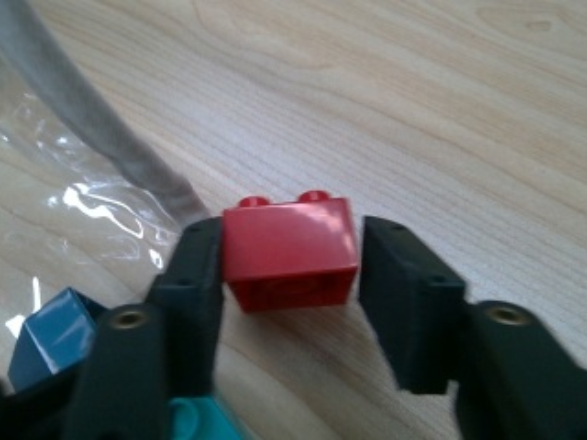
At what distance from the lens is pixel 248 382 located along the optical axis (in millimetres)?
109

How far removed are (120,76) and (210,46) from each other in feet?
0.131

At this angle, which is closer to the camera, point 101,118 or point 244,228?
point 101,118

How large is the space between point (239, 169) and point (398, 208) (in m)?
0.055

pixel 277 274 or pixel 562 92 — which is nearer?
pixel 277 274

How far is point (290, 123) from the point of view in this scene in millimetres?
148

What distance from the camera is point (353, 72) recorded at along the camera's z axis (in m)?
0.158

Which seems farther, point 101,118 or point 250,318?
point 250,318

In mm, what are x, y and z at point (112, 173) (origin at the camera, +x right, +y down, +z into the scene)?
(-65, -17, 139)

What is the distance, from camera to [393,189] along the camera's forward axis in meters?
0.135

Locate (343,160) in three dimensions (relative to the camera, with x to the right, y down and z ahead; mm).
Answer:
(17, -21, 140)

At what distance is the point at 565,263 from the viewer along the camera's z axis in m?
0.123

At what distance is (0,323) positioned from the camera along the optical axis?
117 millimetres

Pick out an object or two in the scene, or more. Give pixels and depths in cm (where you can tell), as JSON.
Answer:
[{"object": "small red plastic brick", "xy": [290, 250], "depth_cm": 8.5}, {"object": "clear plastic bag", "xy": [8, 173]}]

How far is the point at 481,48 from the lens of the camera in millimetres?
161

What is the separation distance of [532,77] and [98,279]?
169mm

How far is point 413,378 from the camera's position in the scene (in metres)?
0.076

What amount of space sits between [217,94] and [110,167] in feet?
0.164
